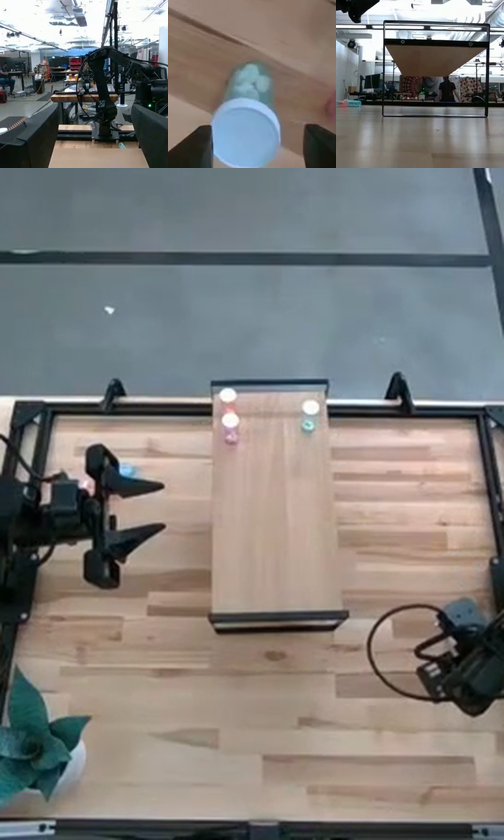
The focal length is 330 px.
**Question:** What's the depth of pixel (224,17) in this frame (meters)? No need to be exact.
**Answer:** Roughly 0.16 meters.

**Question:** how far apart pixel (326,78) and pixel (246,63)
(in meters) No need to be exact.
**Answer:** Roughly 0.04 meters.

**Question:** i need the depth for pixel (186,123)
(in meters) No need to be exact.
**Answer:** Roughly 0.19 meters.

